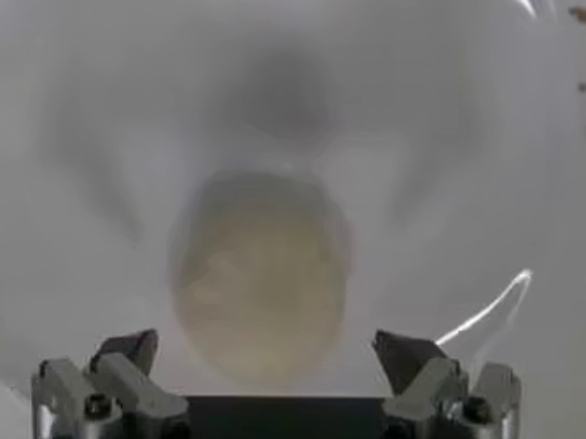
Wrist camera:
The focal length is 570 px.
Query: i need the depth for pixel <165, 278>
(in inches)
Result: 10.5
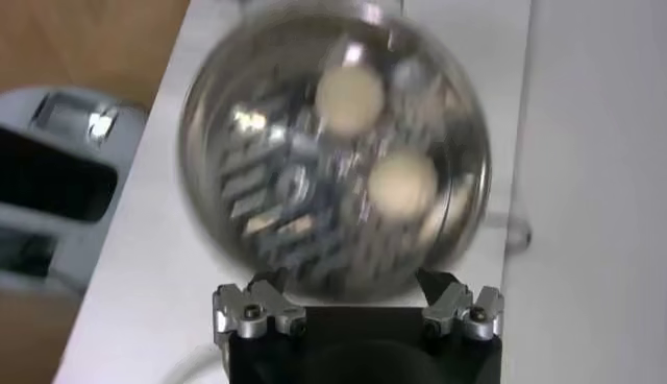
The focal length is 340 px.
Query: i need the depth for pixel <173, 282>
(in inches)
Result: 18.4
